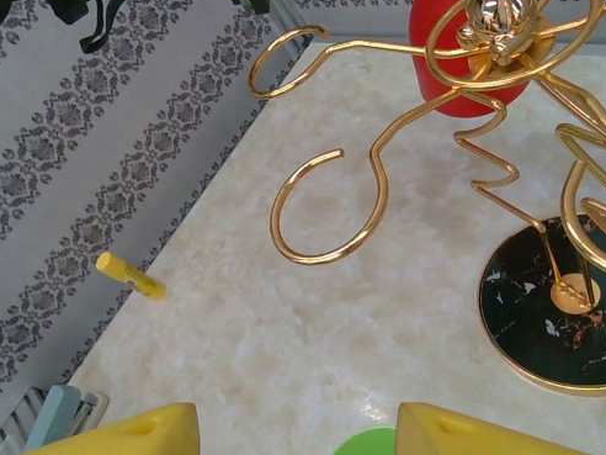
quick q: the surface at column 131, row 231 farther from cam than the surface at column 359, row 423? (yes/no)

Yes.

Pick the nearer of the surface at column 223, row 188 and the surface at column 299, row 38.

surface at column 223, row 188

I'd like the distance from the camera to the surface at column 564, row 159. I need it in mm. Leave out the unit.

482

